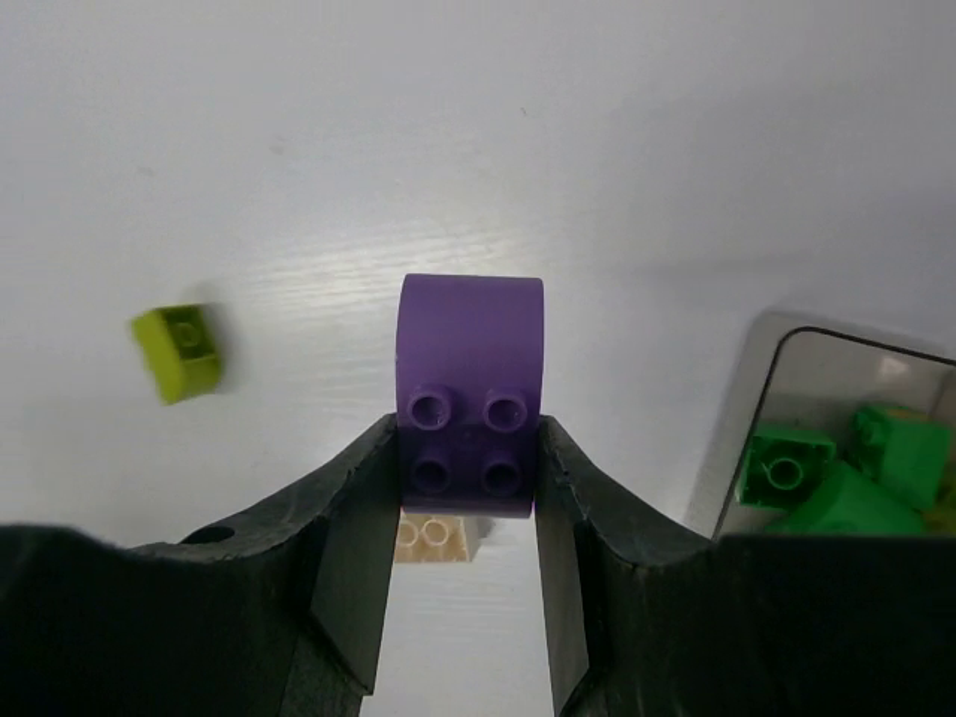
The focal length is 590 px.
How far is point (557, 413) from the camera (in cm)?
27.4
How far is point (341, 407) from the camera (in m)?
0.30
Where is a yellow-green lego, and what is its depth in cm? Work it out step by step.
Location: (179, 353)
Endpoints: (161, 307), (197, 394)
Size in the image = sqrt((197 - 161)^2 + (394 - 307)^2) = 94 px
Physical size: about 4.7 cm
Depth = focal length * physical size / size in the image = 590 * 4.7 / 94 = 29.5 cm
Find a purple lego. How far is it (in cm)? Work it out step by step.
Location: (468, 384)
Endpoints: (463, 514), (472, 277)
Size in the image = sqrt((472 - 463)^2 + (514 - 277)^2) = 237 px
Physical size: about 5.6 cm
Depth = focal length * physical size / size in the image = 590 * 5.6 / 237 = 13.9 cm
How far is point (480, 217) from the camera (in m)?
0.27
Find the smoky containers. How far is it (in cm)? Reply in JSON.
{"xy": [816, 374], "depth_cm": 24.5}
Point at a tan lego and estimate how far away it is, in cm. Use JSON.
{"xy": [436, 538], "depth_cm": 27.9}
